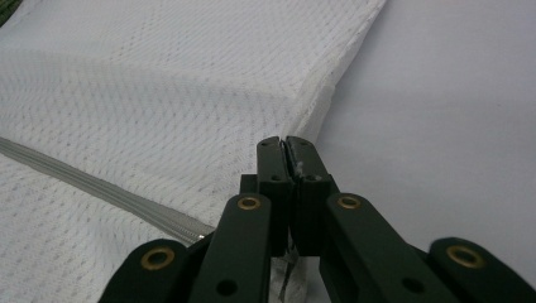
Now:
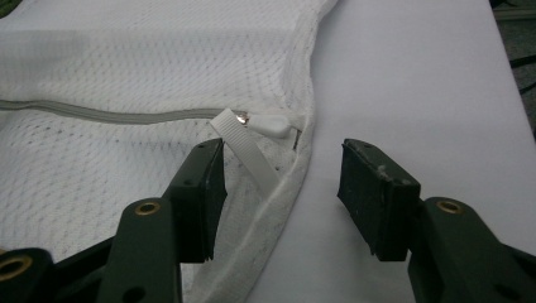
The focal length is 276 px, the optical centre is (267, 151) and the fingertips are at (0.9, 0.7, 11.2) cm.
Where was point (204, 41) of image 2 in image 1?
[193, 92]
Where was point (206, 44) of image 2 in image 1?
[196, 97]
